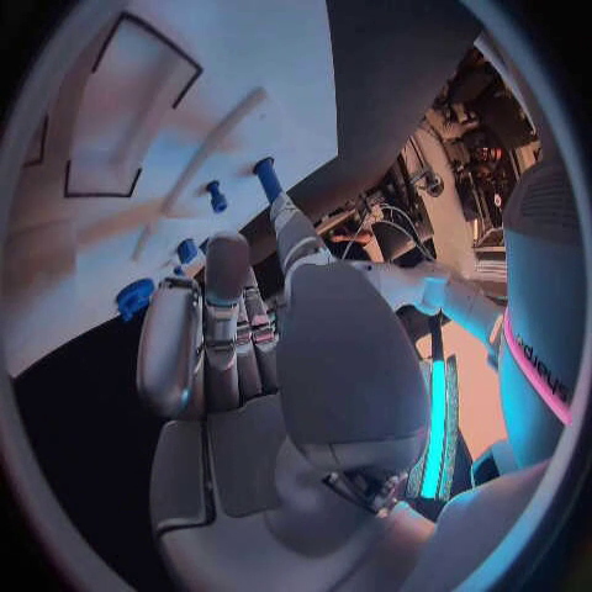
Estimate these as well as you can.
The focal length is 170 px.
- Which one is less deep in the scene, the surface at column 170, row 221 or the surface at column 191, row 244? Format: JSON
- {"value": "surface at column 170, row 221"}
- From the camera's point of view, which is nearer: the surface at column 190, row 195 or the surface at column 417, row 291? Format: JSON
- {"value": "surface at column 190, row 195"}
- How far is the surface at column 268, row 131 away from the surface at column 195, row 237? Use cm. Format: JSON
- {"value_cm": 13.5}
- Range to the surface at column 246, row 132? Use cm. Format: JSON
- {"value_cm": 9.7}
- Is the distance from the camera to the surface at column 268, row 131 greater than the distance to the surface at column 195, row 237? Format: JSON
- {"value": false}
